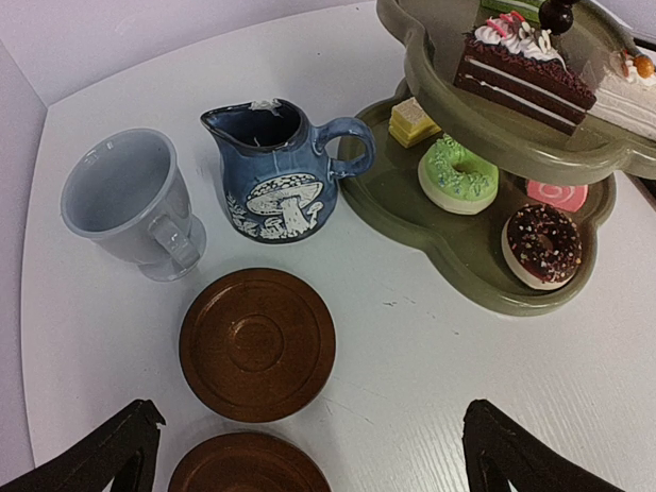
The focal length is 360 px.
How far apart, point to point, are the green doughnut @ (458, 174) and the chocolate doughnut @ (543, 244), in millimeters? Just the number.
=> 84
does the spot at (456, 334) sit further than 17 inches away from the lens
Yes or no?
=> No
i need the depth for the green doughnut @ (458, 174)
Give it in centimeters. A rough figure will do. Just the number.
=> 26
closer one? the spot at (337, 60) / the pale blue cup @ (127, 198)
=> pale blue cup @ (127, 198)
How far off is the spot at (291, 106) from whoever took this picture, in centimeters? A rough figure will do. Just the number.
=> 23
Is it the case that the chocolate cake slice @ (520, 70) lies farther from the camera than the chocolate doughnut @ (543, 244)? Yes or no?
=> No
